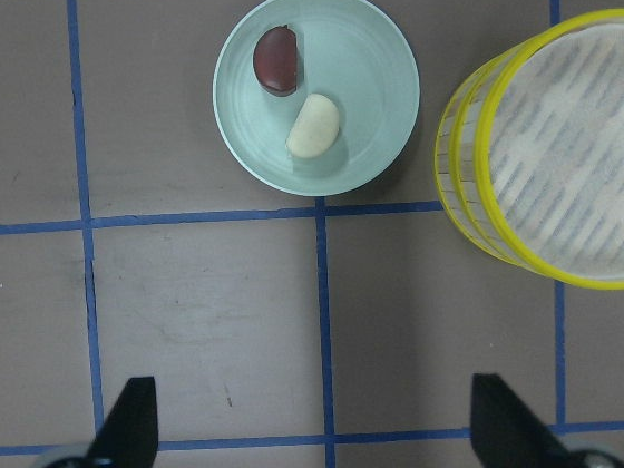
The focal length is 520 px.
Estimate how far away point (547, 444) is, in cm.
11.1
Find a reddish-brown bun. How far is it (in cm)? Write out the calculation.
Position in the image: (276, 59)
Edges: (275, 28), (275, 95)
Size in pixels = 95 − 28 = 67 px
Real size ≈ 6.2 cm
Distance from the camera = focal length × real size ÷ size in pixels = 520 × 6.2 ÷ 67 = 48.1 cm
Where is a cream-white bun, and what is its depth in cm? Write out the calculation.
Position in the image: (314, 126)
Edges: (301, 159), (330, 100)
Size in pixels = √((330 − 301)² + (159 − 100)²) = 66 px
Real size ≈ 6.2 cm
Distance from the camera = focal length × real size ÷ size in pixels = 520 × 6.2 ÷ 66 = 48.8 cm
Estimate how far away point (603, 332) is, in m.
0.527
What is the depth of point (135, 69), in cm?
52.3
